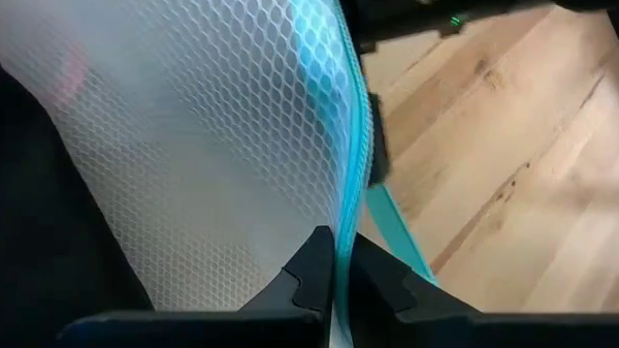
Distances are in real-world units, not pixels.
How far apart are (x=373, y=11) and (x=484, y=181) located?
19.6cm

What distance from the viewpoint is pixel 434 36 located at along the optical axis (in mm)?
263

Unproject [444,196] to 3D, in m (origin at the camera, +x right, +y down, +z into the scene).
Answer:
(0.103, 0.017, 0.256)

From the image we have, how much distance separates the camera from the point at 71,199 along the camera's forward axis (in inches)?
5.47

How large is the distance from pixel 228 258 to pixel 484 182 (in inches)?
8.57

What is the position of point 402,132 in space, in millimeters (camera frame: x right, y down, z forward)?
(67, -30, 243)

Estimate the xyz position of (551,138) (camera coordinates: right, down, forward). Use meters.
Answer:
(0.231, -0.033, 0.320)

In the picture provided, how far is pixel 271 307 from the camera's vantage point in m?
0.057

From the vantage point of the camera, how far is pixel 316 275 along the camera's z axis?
6.9cm

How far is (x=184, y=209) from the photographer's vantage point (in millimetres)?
163

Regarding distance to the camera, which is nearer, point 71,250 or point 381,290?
point 381,290

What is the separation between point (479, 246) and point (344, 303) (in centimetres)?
22.5

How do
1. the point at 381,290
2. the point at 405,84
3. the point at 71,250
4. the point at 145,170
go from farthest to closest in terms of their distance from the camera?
1. the point at 405,84
2. the point at 145,170
3. the point at 71,250
4. the point at 381,290

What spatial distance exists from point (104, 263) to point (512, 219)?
0.991ft

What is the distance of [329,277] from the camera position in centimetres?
7.0

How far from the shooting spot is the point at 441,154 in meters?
0.257

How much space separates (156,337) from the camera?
34 millimetres

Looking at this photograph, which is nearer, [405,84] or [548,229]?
[405,84]

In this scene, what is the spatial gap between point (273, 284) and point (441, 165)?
221mm

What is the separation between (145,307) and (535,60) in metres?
0.375

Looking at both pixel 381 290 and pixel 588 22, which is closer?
pixel 381 290

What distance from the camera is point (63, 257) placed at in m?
0.126

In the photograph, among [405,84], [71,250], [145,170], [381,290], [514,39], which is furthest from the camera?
[514,39]
